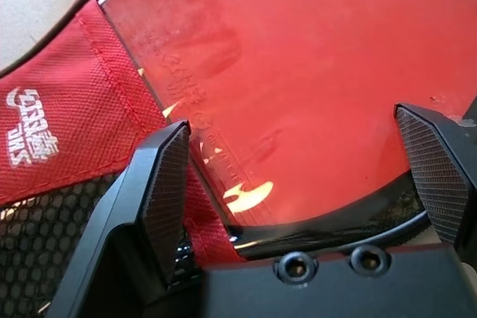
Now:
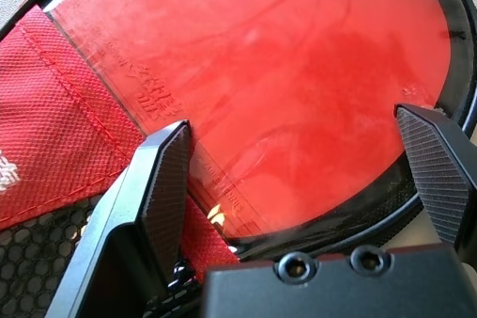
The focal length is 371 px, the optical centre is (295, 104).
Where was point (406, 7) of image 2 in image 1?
[445, 1]
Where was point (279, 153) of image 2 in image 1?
[290, 147]
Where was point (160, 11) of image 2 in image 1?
[194, 5]
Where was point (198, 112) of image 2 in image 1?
[220, 102]
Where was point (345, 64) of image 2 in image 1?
[369, 60]
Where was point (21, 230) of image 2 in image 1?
[56, 195]
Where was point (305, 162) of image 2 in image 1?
[315, 158]
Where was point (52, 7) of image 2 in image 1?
[105, 0]
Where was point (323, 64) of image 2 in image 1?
[346, 59]
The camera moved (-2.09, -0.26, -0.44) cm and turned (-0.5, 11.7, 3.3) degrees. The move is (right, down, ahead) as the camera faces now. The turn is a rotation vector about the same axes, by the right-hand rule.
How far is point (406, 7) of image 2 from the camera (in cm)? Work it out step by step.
Match in image 1: (445, 1)
Lens distortion: small
With the camera's turn undone = (445, 1) rotated by (0.5, -11.7, -3.3) degrees = (357, -3)
Shift in x = 357 - 406 = -49 px
Pixels from centre = 357 - 295 = 62 px
Depth = (focal length * move right - pixels from centre * move ahead) / shift = (371 * (-2.09) - 62 * (-0.44)) / (-49) = (-775.39 - (-27.28)) / (-49) = -748.11 / (-49) = 15.3 cm
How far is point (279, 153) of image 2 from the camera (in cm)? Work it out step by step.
Match in image 1: (290, 147)
Lens distortion: small
With the camera's turn undone = (290, 147) rotated by (0.5, -11.7, -3.3) degrees = (216, 147)
Shift in x = 216 - 279 = -63 px
Pixels from centre = 216 - 295 = -79 px
Depth = (focal length * move right - pixels from centre * move ahead) / shift = (371 * (-2.09) - (-79) * (-0.44)) / (-63) = (-775.39 - 34.76) / (-63) = -810.15 / (-63) = 12.9 cm
